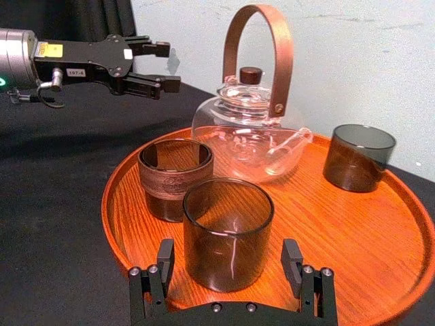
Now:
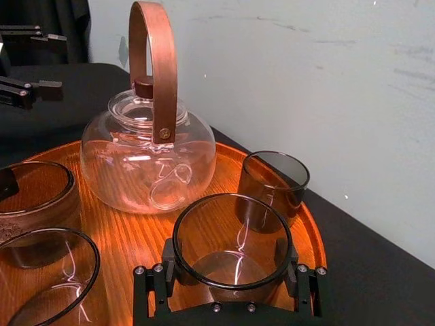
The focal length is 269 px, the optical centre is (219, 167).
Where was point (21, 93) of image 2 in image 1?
[156, 85]
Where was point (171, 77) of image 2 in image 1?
[289, 60]
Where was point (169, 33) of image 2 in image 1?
[285, 25]
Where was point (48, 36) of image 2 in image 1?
[155, 43]
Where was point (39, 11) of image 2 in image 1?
[93, 34]
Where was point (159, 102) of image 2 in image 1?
[278, 81]
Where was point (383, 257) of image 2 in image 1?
out of view
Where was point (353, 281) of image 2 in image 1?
out of view
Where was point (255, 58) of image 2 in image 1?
[317, 51]
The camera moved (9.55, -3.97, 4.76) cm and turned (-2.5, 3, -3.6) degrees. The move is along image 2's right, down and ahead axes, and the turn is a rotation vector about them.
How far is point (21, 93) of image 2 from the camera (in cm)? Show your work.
Match in image 1: (156, 85)
Lens distortion: small
Corrected for the turn = (156, 85) rotated by (2.5, -3, 3.6) degrees = (146, 66)
Shift in x = 146 - 21 = 125 px
Pixels from centre = 146 - 219 = -73 px
Depth = (focal length * move right - pixels from centre * move ahead) / shift = (269 * 9.55 - (-73) * 4.76) / 125 = (2568.95 - (-347.48)) / 125 = 2916.43 / 125 = 23.3 cm
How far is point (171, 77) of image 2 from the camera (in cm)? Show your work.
Match in image 1: (289, 60)
Lens distortion: small
Corrected for the turn = (289, 60) rotated by (2.5, -3, 3.6) degrees = (282, 52)
Shift in x = 282 - 171 = 111 px
Pixels from centre = 282 - 219 = 63 px
Depth = (focal length * move right - pixels from centre * move ahead) / shift = (269 * 9.55 - 63 * 4.76) / 111 = (2568.95 - 299.88) / 111 = 2269.07 / 111 = 20.4 cm
